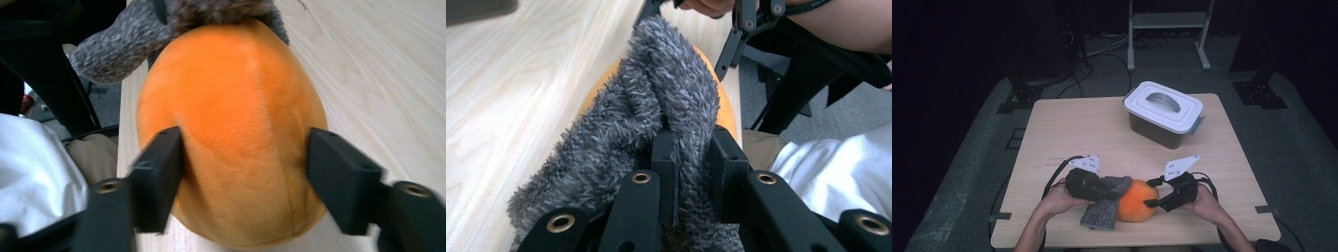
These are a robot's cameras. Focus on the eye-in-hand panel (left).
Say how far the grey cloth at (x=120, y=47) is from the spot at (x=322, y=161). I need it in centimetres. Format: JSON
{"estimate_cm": 13.0}
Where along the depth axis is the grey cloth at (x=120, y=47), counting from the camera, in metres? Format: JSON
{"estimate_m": 0.140}
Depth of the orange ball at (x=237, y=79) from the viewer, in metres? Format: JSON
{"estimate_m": 0.085}
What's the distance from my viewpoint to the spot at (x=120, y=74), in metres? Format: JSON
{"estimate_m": 0.155}
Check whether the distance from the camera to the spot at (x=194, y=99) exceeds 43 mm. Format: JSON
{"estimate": true}
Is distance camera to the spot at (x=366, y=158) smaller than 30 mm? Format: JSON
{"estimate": false}
